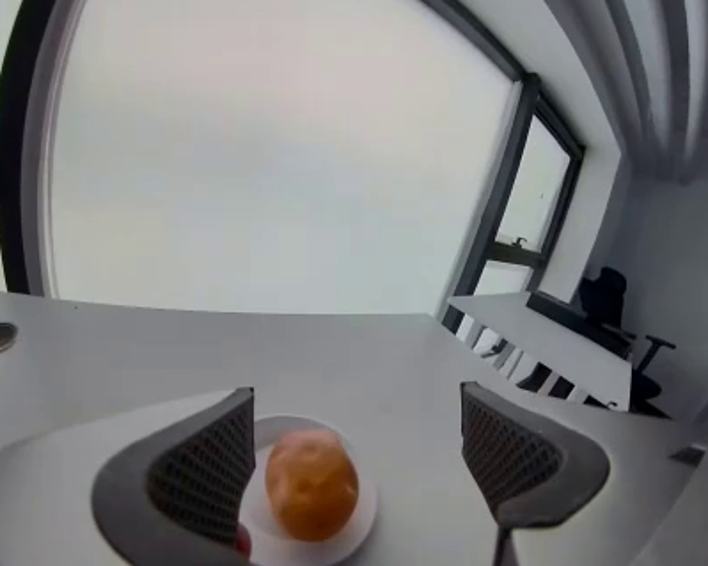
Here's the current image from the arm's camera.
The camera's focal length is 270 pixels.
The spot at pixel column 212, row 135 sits 22.8 inches from the camera.
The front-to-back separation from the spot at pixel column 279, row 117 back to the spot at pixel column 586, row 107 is 10.2 inches.
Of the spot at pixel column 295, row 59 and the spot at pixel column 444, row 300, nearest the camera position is the spot at pixel column 295, row 59.
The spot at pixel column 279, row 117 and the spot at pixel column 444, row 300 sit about 44.9 inches from each other.
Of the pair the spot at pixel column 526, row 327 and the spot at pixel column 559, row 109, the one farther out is the spot at pixel column 559, row 109.
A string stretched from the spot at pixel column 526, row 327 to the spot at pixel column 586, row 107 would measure 46.0 inches.
